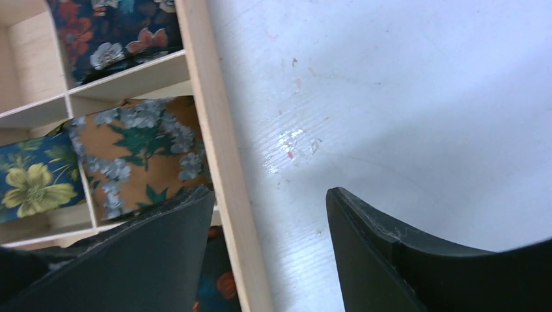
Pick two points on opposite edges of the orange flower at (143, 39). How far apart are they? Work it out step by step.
Physical size ≈ 2.6 cm
Edge pixels: (128, 43), (166, 35)
Size in the image = √((166 − 128)² + (43 − 35)²) = 39 px
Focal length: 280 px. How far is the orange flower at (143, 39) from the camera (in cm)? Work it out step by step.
Distance = focal length × physical size ÷ size in the image = 280 × 2.6 ÷ 39 = 18.7 cm
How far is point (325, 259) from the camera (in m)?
0.226
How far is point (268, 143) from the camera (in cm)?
23.3
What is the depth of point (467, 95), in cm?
19.8
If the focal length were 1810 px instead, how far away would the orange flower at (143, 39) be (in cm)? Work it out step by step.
Distance = focal length × physical size ÷ size in the image = 1810 × 2.6 ÷ 39 = 120.7 cm
